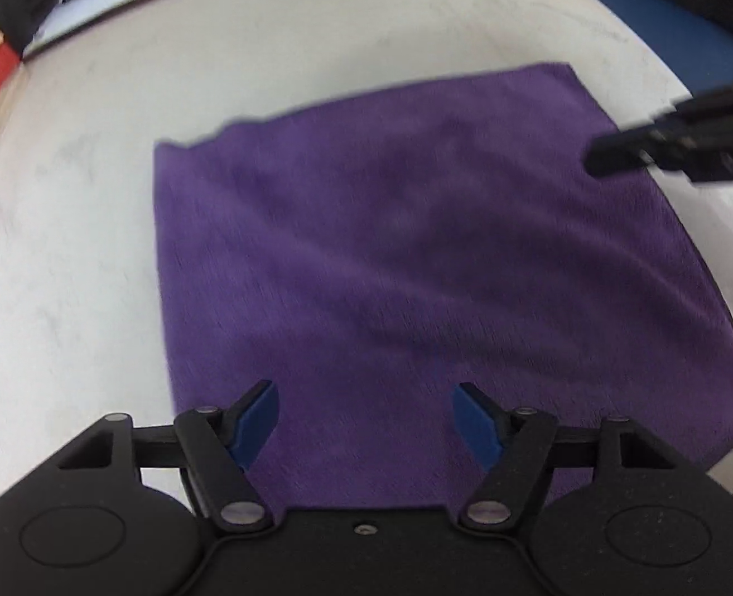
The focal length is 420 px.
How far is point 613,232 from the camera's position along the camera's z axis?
0.214 m

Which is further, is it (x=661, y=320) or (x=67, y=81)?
(x=67, y=81)

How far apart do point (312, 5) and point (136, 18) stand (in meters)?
0.228

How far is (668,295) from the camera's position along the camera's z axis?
0.197 m

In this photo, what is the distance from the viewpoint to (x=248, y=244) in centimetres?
21.6

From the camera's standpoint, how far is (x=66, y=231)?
0.765 ft

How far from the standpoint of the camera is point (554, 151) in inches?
9.31

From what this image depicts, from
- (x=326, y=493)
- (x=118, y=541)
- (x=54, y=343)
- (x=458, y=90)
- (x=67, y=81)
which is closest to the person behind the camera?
(x=118, y=541)

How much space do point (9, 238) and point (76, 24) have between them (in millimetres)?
431

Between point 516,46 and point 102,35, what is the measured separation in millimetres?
457

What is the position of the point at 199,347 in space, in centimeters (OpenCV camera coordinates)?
(-8.2, 2.5, 19.6)

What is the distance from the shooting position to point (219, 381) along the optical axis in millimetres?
189

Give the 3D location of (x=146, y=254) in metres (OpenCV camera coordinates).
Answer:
(-0.129, -0.025, 0.221)

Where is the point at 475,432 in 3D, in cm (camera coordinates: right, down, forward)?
(3.3, 4.1, 11.9)

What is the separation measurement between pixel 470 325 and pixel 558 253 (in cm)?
6.6

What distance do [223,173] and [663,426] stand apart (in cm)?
28.6

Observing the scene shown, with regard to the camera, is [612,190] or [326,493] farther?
[612,190]

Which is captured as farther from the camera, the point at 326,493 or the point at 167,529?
the point at 326,493

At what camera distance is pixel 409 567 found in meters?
0.052

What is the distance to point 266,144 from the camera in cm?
24.2

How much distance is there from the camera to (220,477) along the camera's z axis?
0.237ft

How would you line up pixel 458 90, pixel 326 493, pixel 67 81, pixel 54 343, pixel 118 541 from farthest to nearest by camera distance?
pixel 67 81, pixel 458 90, pixel 54 343, pixel 326 493, pixel 118 541

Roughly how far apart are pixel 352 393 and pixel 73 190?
0.823 feet
